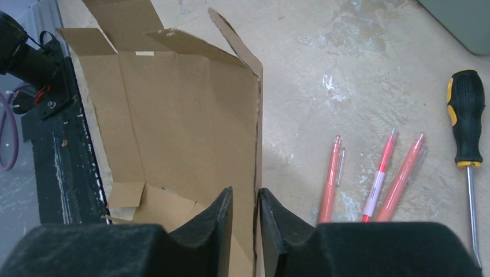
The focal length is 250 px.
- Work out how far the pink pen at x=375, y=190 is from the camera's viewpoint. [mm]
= 259
